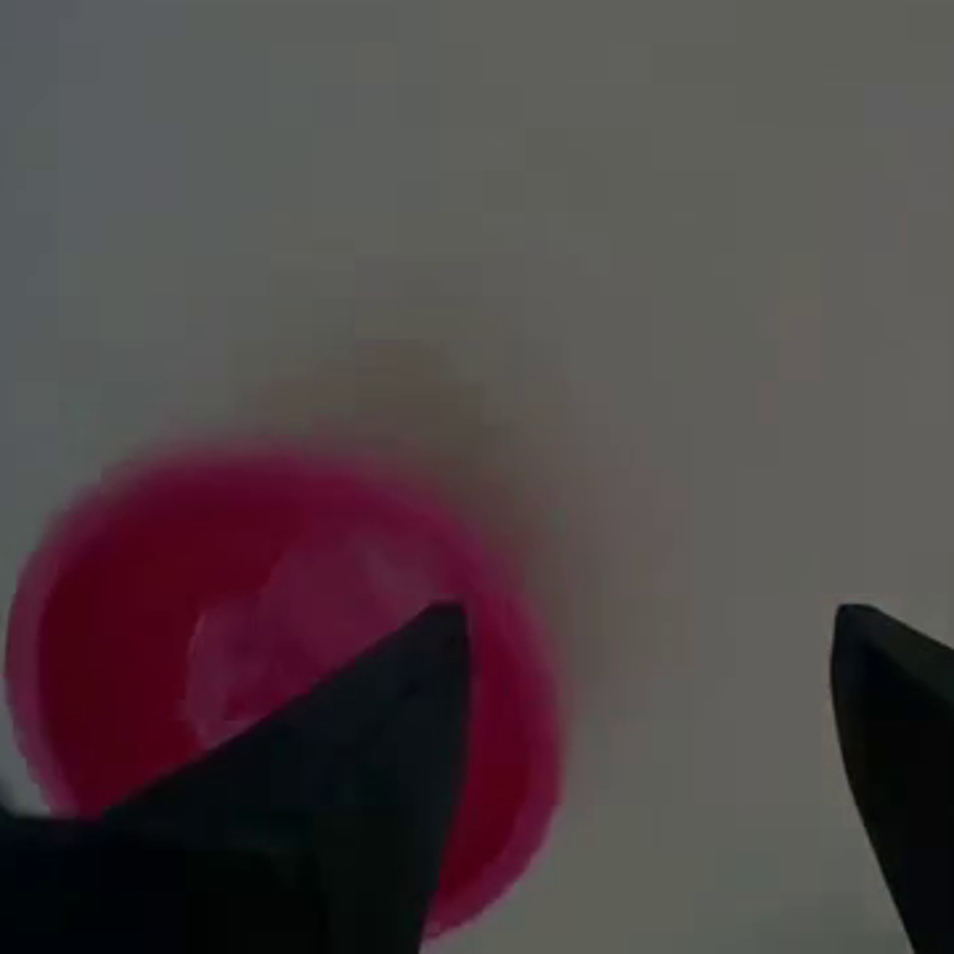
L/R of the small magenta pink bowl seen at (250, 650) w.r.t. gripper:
left
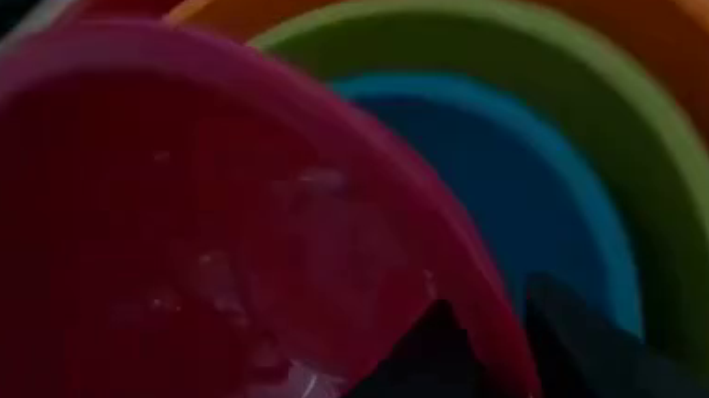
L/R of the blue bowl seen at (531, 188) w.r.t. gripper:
right
